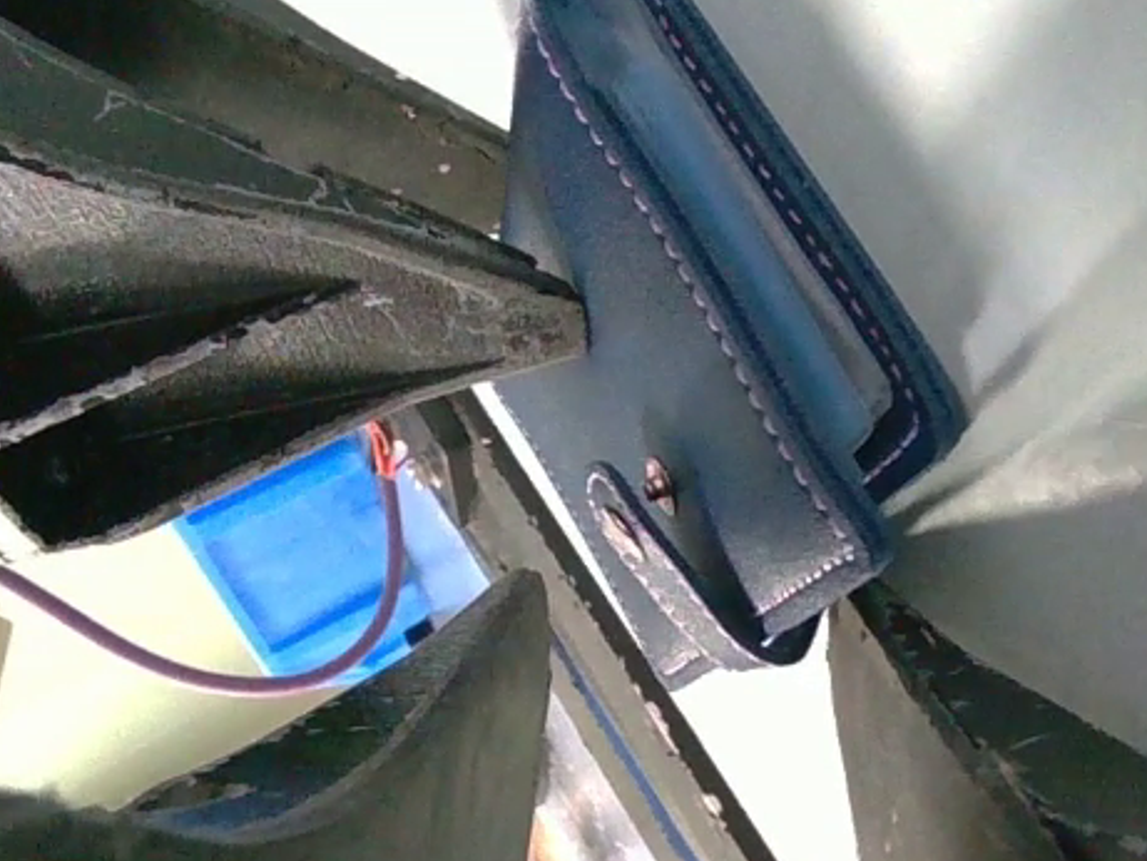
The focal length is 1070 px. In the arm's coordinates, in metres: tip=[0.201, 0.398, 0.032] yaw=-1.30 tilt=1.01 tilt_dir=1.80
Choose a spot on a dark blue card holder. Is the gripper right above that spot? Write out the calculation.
Dark blue card holder: at (752, 406)
Where the gripper would land: (689, 583)
Error right in the image ~ 0.010 m
Error up in the image ~ 0.042 m
Image right, in the arm's axes = (cos(yaw), sin(yaw)) = (cos(-1.30), sin(-1.30)) = (0.267, -0.964)
Image up, in the arm's axes = (-sin(yaw), cos(yaw)) = (0.964, 0.267)
Move = error right * image right + error up * image up = 0.010 * (0.267, -0.964) + 0.042 * (0.964, 0.267) = (0.043, 0.002) m
Target = tip + move = (0.201, 0.398) + (0.043, 0.002) = (0.244, 0.400) m
Distance to move = sqrt(0.043**2 + 0.002**2) = 0.043 m
Lined up (within 0.02 m)? 0.043 >= 0.02, so no
